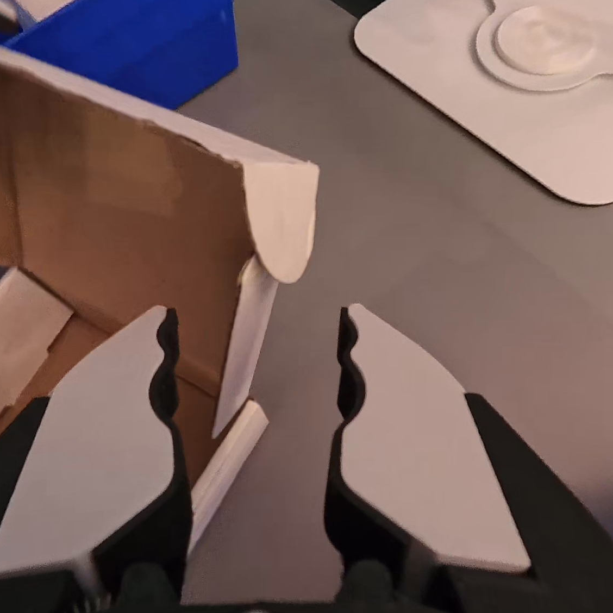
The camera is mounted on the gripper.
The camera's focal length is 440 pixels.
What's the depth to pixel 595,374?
around 24.6 cm
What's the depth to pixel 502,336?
around 25.7 cm
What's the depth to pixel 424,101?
around 32.7 cm
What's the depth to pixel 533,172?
around 29.4 cm
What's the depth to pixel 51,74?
around 14.1 cm
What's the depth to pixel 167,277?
around 19.8 cm
